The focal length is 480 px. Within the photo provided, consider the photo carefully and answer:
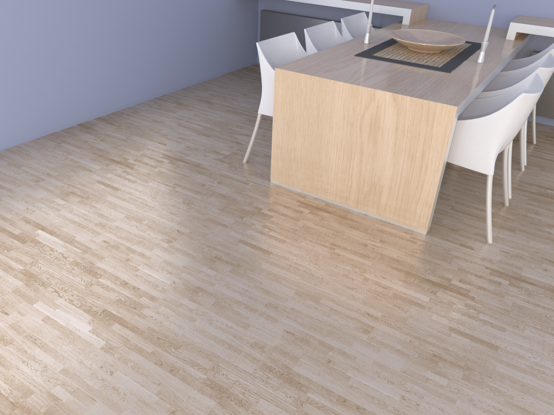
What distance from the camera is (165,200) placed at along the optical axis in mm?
2777

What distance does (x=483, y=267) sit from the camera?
2359mm

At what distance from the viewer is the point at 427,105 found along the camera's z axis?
2.29 meters

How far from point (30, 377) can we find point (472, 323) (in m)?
1.73

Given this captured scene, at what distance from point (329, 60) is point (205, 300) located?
1625mm

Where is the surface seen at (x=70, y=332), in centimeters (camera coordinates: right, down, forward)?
(-81, 49, 188)

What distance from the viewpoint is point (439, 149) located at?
2.35 meters

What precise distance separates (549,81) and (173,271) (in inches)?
137

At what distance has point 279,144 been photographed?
286cm

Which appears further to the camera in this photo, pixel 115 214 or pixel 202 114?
pixel 202 114

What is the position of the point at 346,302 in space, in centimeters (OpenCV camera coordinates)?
(30, 42, 210)

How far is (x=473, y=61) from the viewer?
298 cm

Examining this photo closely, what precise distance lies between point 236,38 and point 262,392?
13.6ft

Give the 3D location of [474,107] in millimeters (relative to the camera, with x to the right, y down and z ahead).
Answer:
(1131, -575, 2751)

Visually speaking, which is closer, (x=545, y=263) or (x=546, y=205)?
(x=545, y=263)

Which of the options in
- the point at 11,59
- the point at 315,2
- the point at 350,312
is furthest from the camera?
the point at 315,2

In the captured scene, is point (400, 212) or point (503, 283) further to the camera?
point (400, 212)

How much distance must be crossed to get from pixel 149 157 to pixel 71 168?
491 millimetres

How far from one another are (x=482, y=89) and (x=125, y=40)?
2713 mm

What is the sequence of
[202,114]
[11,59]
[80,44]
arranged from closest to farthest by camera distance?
[11,59] < [80,44] < [202,114]

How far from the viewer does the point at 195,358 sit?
1798 millimetres

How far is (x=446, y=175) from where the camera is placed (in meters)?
3.22

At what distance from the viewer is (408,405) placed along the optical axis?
65.5 inches
